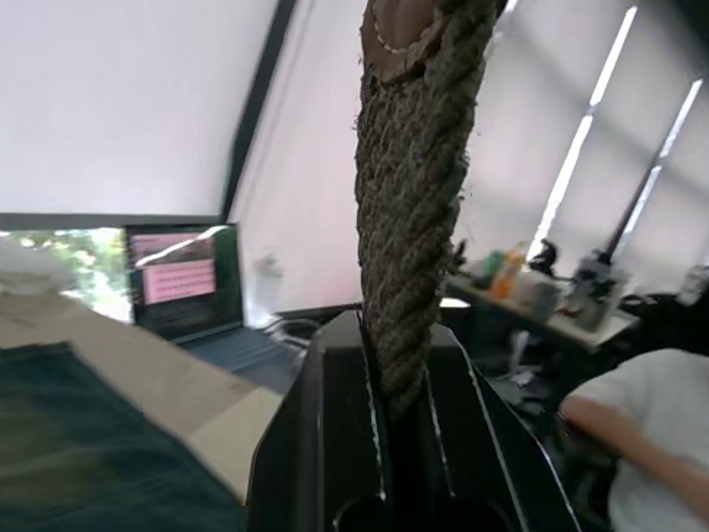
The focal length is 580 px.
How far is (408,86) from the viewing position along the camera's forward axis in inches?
2.90

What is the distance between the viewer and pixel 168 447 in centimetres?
47.1

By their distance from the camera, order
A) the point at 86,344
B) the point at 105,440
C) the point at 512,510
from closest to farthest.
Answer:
the point at 512,510, the point at 105,440, the point at 86,344

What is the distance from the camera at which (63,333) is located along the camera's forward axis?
2.012 ft

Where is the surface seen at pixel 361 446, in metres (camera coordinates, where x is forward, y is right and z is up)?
(0.061, 0.001, -0.020)

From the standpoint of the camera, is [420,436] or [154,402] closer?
[420,436]

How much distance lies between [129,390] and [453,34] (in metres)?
0.558

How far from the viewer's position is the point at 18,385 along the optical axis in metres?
0.478

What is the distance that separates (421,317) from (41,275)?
724 millimetres

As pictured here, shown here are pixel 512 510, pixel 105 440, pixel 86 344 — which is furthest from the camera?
pixel 86 344

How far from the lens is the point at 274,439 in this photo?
6.6 centimetres

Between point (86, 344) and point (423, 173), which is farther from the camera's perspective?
point (86, 344)

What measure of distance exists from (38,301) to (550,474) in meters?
0.724

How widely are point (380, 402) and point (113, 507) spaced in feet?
1.266

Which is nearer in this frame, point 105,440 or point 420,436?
point 420,436

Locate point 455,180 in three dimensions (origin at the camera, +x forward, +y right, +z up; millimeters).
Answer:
(64, 11, 9)

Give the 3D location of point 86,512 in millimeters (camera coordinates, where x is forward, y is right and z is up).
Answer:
(367, -179, -164)

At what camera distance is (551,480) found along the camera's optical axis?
63 millimetres

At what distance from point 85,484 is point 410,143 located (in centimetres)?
41.5

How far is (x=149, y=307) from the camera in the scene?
101.4 centimetres

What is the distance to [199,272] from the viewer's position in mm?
1141

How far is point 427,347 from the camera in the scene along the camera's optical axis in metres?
0.070

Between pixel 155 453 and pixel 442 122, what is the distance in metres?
0.460
